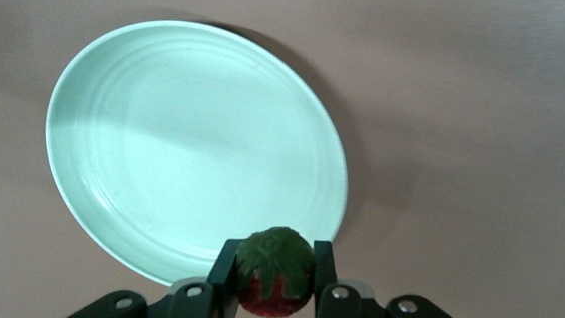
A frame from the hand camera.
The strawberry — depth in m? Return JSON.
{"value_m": 0.129}

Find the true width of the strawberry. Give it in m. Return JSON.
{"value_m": 0.027}

